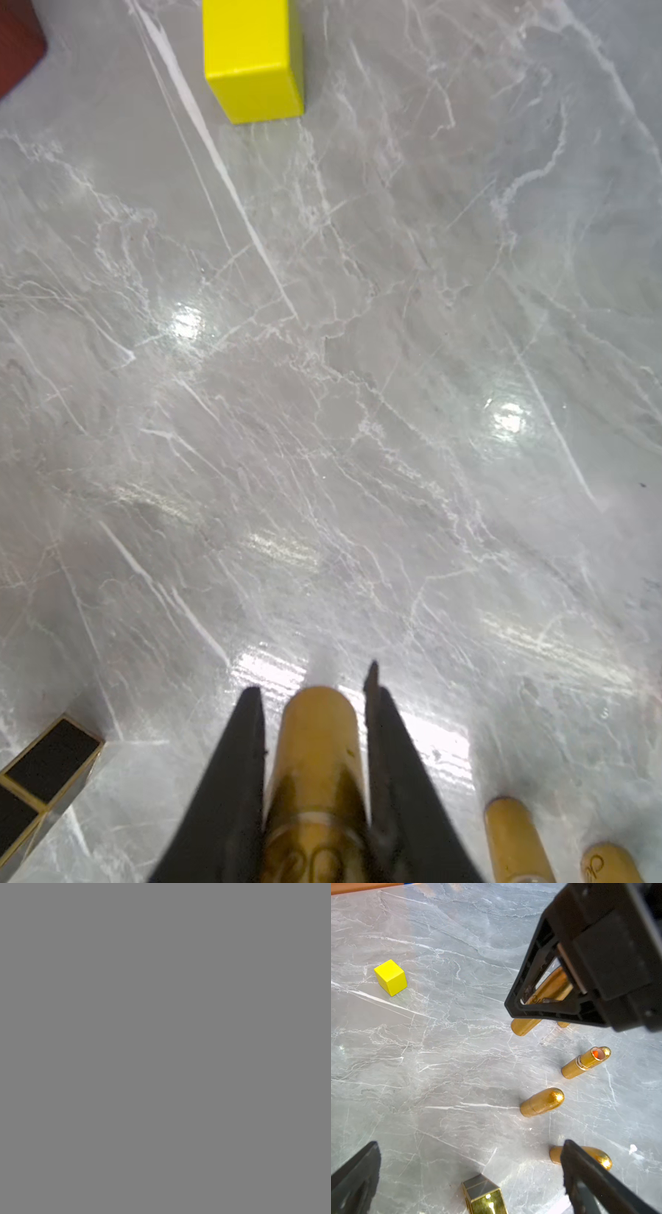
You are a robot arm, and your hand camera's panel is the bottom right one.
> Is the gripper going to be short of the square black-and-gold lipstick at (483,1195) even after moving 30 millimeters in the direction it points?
Nope.
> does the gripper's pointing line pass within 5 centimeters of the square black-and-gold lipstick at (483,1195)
Nope.
